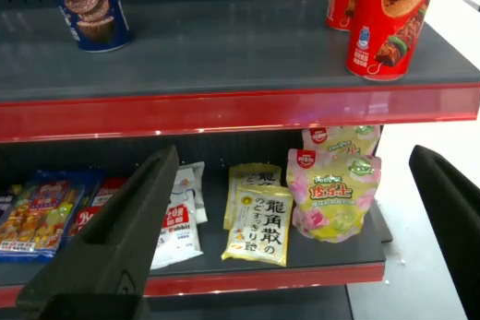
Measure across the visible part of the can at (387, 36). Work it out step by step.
True span ≈ 6.1 cm
Edges: (351, 30), (415, 42)
Span in pixels = √((415 − 351)² + (42 − 30)²) = 65 px
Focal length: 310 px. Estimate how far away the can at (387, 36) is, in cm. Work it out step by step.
Depth = focal length × true span / span in pixels = 310 × 6.1 / 65 = 29.1 cm
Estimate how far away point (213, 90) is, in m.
0.307
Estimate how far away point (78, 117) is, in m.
0.302
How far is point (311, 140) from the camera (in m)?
0.612
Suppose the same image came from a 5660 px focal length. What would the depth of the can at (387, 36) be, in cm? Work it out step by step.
Depth = focal length × true span / span in pixels = 5660 × 6.1 / 65 = 531.2 cm
